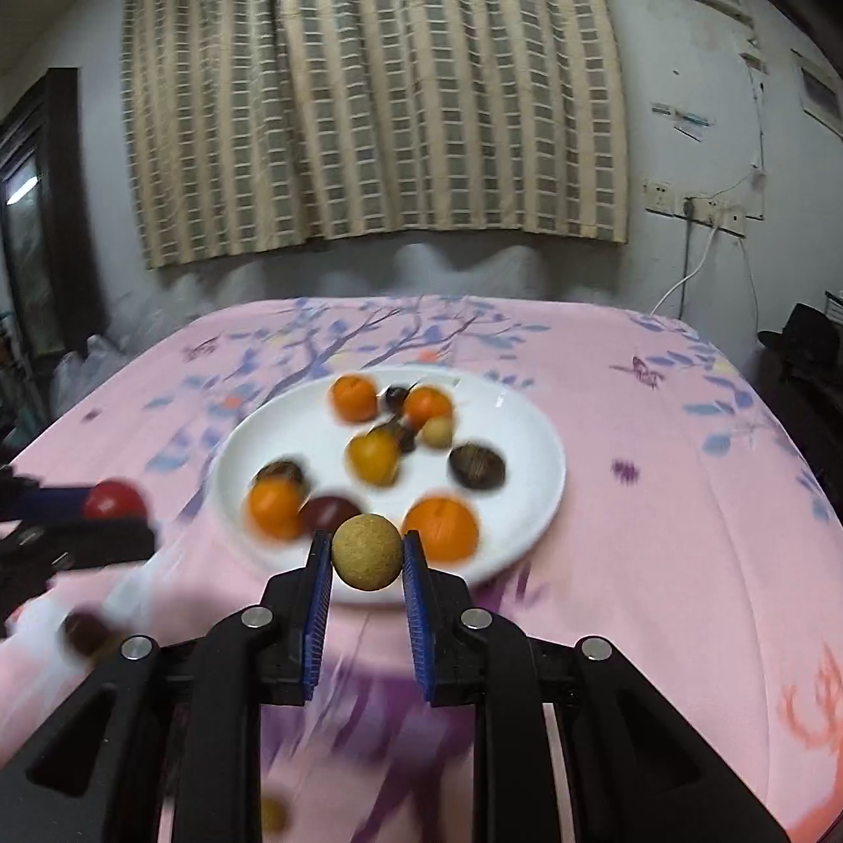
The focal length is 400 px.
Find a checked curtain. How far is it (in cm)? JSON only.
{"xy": [366, 130], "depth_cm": 72.1}
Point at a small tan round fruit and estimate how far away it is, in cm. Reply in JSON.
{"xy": [367, 561], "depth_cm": 11.3}
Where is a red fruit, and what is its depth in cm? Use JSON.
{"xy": [114, 500], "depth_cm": 13.3}
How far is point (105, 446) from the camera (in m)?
0.381
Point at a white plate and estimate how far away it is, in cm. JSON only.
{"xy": [534, 467], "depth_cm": 26.6}
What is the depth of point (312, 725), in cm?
15.8
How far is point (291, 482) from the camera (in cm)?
25.5
